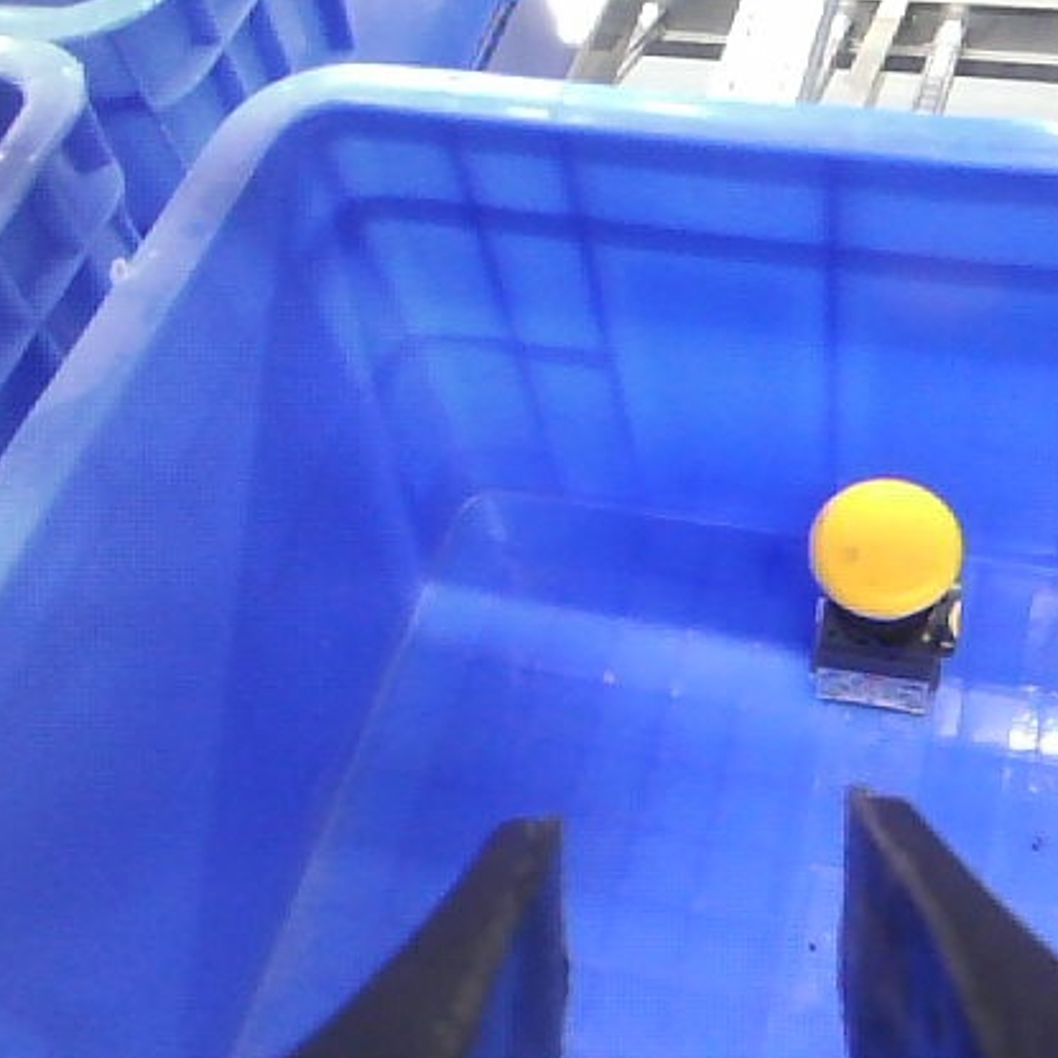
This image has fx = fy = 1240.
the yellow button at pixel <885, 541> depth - 12 inches
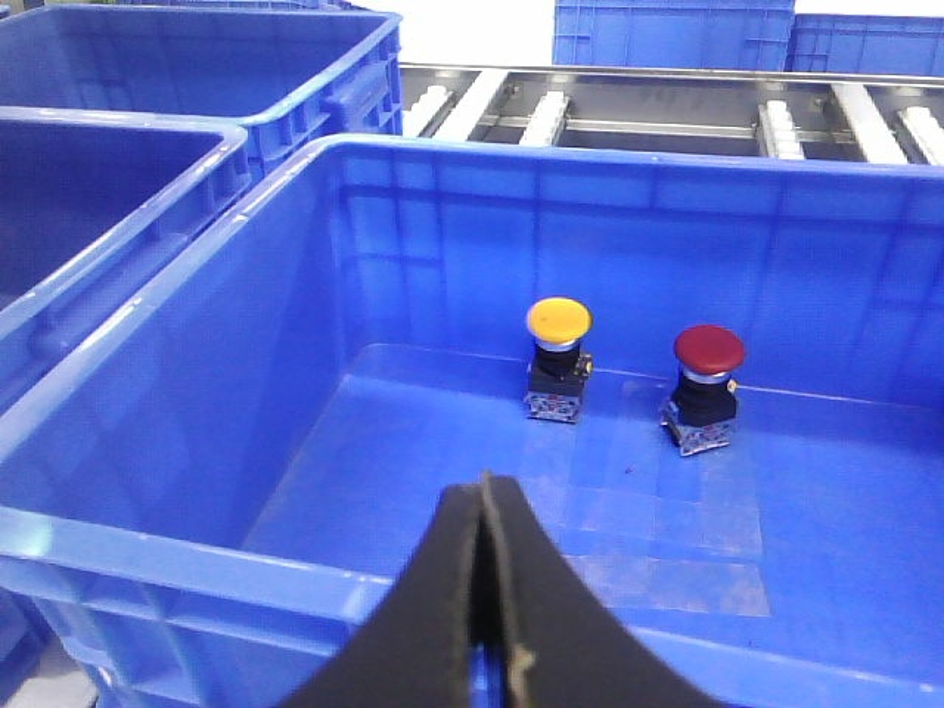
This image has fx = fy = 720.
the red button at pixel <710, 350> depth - 16 inches
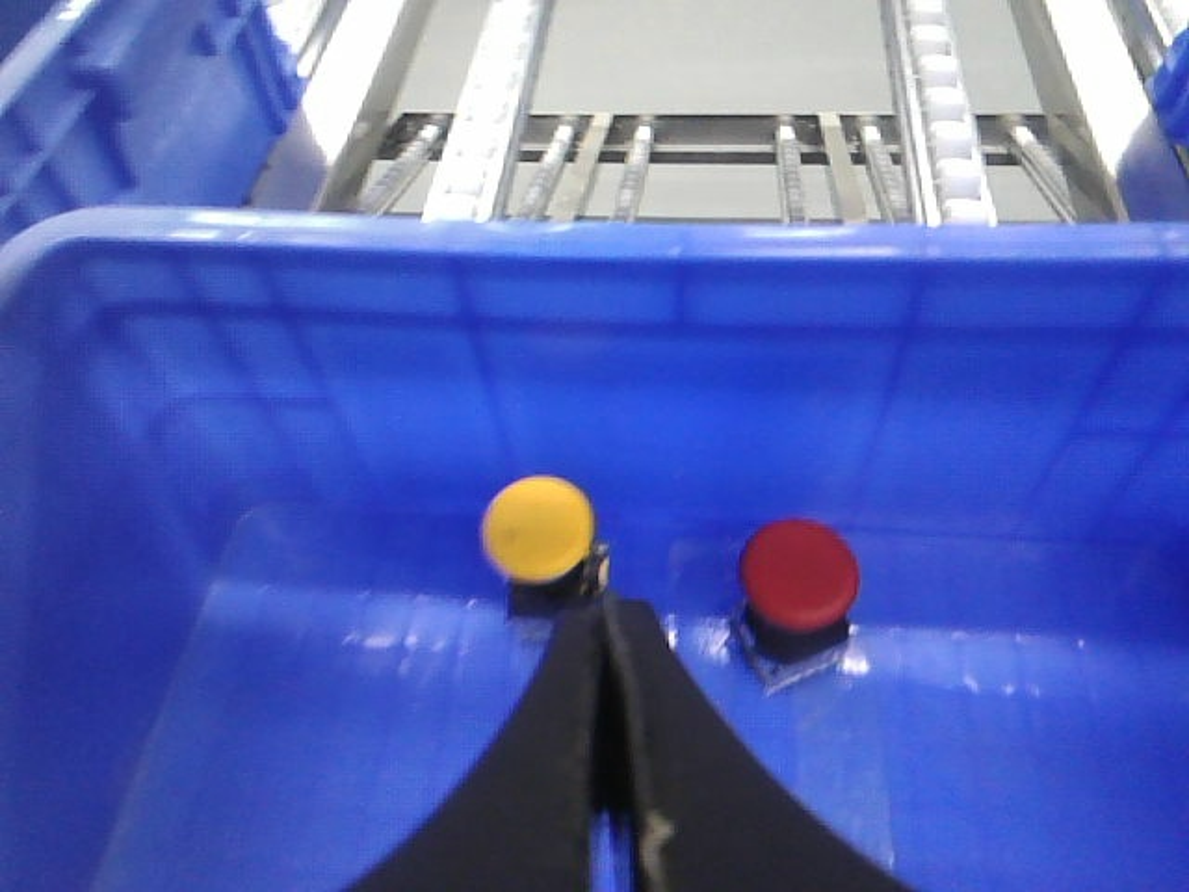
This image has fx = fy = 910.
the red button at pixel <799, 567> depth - 11 inches
